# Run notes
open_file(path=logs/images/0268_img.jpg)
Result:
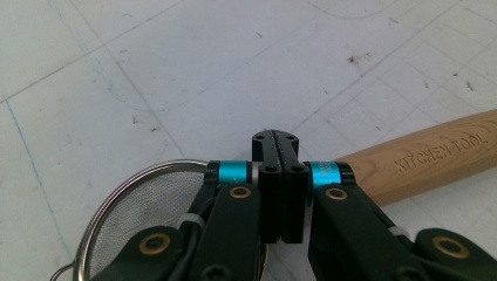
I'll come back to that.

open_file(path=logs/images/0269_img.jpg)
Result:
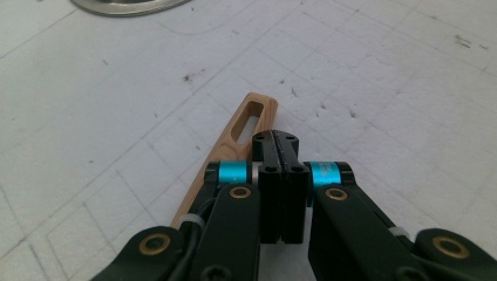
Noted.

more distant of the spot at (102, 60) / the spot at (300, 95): spot at (102, 60)
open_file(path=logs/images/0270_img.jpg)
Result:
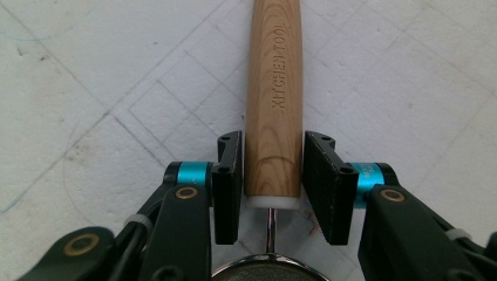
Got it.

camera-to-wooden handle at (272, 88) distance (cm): 8.8
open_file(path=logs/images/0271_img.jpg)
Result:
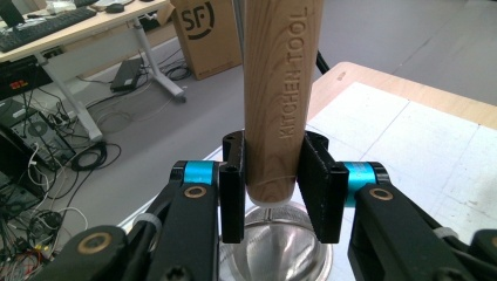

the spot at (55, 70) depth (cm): 148.8
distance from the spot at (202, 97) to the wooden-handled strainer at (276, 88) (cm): 167.0
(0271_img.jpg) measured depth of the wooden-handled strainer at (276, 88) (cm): 8.3
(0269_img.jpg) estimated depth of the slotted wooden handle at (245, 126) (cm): 11.9
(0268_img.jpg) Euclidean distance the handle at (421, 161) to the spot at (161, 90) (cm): 13.0
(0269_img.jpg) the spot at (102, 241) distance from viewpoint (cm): 10.8
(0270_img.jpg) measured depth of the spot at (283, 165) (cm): 8.2
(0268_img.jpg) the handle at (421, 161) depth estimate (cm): 9.8
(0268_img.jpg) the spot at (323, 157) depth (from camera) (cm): 11.9
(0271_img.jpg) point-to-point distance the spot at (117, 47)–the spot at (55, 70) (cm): 37.6
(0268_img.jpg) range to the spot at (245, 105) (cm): 13.4
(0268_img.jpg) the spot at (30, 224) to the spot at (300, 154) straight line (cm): 12.8
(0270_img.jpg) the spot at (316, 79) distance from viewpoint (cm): 11.9
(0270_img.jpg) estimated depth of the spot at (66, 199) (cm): 11.1
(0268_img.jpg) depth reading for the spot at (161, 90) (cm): 14.4
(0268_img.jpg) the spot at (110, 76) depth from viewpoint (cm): 15.1
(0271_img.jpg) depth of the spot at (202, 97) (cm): 169.9
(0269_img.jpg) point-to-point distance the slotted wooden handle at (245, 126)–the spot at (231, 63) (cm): 4.4
